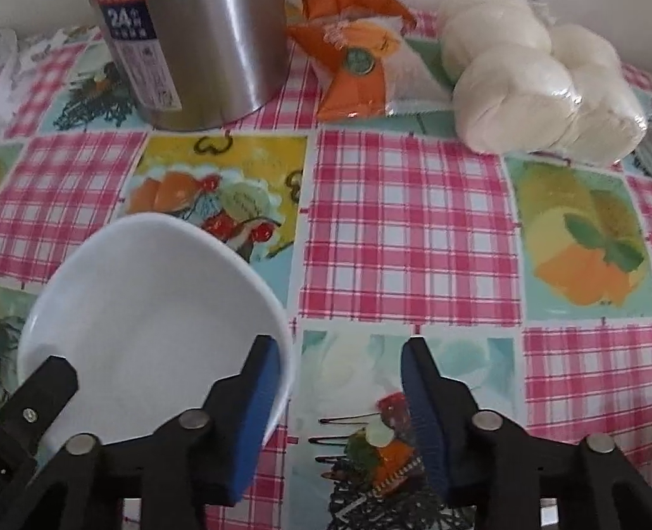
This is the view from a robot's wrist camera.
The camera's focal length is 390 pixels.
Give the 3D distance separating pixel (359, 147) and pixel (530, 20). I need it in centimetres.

15.6

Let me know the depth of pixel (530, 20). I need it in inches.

7.9

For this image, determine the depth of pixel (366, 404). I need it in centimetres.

18.3

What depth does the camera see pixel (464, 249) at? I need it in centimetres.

21.3

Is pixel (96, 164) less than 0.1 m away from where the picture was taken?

No.

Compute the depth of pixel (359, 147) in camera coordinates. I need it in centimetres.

24.0

